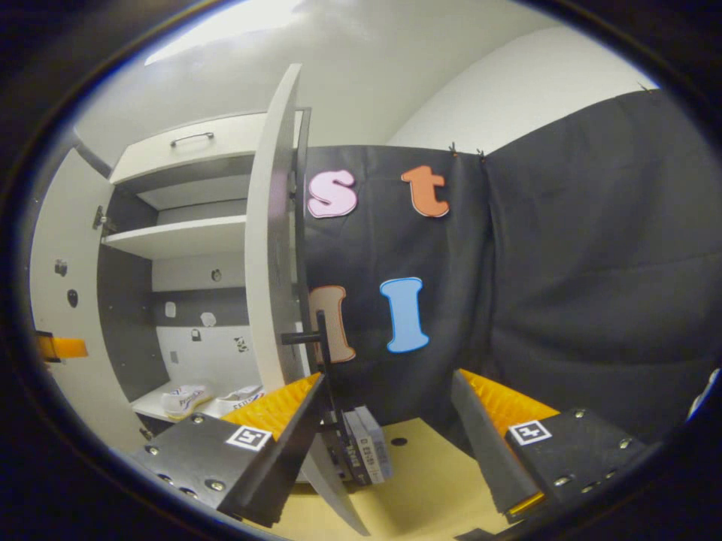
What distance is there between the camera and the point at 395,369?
0.778 metres

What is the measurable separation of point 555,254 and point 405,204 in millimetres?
578

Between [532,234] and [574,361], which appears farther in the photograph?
[532,234]

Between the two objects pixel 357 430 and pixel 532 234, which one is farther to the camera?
pixel 532 234

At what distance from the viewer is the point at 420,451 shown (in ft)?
1.908

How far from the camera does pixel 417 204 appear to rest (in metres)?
0.882

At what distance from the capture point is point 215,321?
0.599m

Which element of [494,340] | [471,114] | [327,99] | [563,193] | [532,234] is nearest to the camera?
[563,193]

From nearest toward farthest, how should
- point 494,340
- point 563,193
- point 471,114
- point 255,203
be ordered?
1. point 255,203
2. point 563,193
3. point 494,340
4. point 471,114

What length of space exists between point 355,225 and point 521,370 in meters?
0.836

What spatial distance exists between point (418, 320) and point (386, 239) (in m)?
0.346

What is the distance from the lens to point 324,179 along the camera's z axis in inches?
35.16

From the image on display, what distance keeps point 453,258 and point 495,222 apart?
248mm

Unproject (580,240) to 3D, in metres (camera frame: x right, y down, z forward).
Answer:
(0.600, -0.103, 0.452)

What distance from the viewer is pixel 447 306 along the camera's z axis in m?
0.798

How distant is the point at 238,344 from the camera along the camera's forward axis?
0.603 metres

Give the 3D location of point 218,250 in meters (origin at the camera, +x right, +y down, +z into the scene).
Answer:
(-0.407, -0.066, 0.598)

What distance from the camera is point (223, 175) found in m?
0.463

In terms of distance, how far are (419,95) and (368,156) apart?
3.266 feet

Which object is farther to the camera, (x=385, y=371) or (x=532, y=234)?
(x=385, y=371)

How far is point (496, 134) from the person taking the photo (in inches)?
32.15

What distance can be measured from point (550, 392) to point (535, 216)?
658 millimetres

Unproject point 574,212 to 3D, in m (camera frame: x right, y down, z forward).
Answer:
(0.610, -0.201, 0.471)
